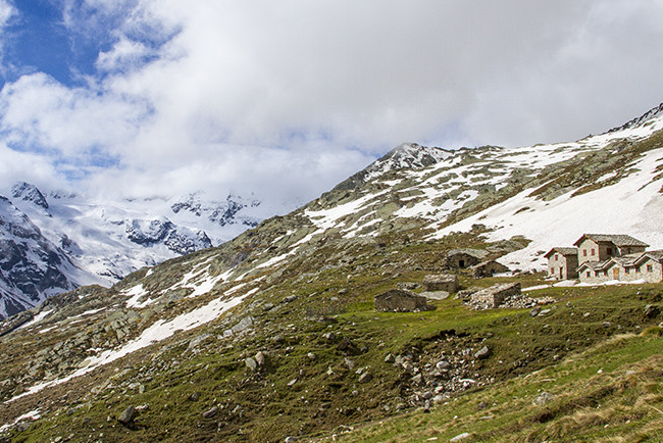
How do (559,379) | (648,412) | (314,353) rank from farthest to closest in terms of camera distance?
1. (314,353)
2. (559,379)
3. (648,412)

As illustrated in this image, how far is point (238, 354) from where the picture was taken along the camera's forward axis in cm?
4534

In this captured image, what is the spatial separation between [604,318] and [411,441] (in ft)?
70.7

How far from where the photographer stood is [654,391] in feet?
67.2

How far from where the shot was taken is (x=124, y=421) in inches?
1453

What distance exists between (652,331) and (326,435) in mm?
20397

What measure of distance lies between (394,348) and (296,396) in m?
8.69

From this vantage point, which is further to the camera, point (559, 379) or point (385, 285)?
point (385, 285)

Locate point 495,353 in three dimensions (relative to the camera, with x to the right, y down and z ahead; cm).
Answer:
(1120, 925, 3795)

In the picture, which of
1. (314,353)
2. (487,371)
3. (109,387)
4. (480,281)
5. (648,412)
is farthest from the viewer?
(480,281)

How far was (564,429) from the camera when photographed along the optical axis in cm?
1908

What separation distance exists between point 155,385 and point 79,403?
10240mm

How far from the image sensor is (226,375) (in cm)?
4202

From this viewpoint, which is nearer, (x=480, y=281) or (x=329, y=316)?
(x=329, y=316)

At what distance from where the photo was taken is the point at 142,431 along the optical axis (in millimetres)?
36344

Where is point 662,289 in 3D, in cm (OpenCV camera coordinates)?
(2475, 510, 4264)

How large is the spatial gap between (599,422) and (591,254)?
56718mm

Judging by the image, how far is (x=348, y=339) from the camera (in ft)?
147

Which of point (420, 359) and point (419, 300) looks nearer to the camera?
point (420, 359)

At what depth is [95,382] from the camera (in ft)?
226

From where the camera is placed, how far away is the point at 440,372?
37.7 metres

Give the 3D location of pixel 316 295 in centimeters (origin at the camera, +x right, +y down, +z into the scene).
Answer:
(-251, 1083, 7500)

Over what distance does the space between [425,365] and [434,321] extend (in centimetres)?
1130
